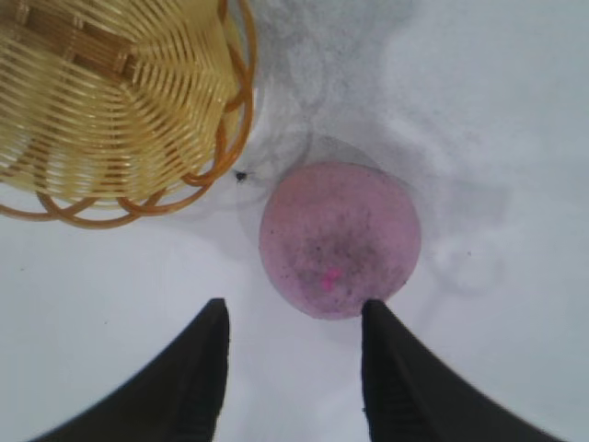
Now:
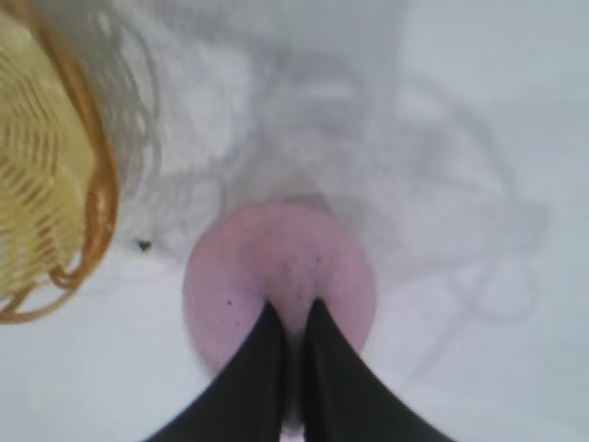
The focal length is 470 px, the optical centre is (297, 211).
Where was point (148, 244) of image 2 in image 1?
[244, 175]
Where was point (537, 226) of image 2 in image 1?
[570, 173]
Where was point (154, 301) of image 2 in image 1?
[242, 227]
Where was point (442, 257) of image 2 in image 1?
[488, 197]
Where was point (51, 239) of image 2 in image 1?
[179, 156]
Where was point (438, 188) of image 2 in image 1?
[489, 135]
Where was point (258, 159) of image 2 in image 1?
[342, 104]
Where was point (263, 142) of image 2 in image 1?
[348, 90]
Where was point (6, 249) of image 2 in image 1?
[140, 164]
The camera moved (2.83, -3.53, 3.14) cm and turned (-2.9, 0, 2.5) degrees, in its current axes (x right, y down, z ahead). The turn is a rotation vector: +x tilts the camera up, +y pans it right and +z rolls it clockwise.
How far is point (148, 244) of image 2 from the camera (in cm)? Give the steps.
Match in image 1: (244, 175)
Lens distortion: small
With the camera's turn undone = (244, 175) rotated by (2.9, 0, -2.5) degrees = (242, 153)
Disparity in x = 242 − 148 = 94 px
Pixels from centre = 242 − 297 = -55 px
Depth = (focal length × move right − pixels from centre × move ahead) ÷ disparity = (470 × 2.83 − (-55) × 3.14) ÷ 94 = (1330.1 − (-172.7)) ÷ 94 = 1502.8 ÷ 94 = 16.0 cm
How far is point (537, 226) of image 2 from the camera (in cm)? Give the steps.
Match in image 1: (570, 173)
Lens distortion: small
With the camera's turn undone = (570, 173) rotated by (2.9, 0, -2.5) degrees = (569, 137)
Disparity in y = 137 − 226 = -89 px
Pixels from centre = 137 − 211 = -74 px
Depth = (focal length × move down − pixels from centre × move ahead) ÷ disparity = (470 × (-3.53) − (-74) × 3.14) ÷ (-89) = (-1659.1 − (-232.36)) ÷ (-89) = -1426.74 ÷ (-89) = 16.0 cm
